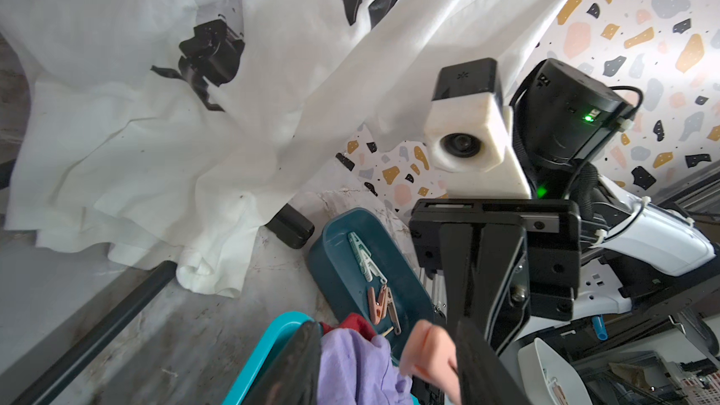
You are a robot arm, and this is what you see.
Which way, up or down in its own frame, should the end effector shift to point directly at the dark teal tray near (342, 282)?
It's down.

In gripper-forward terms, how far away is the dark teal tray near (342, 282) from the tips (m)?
About 0.238 metres along the axis.

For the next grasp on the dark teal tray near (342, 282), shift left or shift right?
Looks like left.

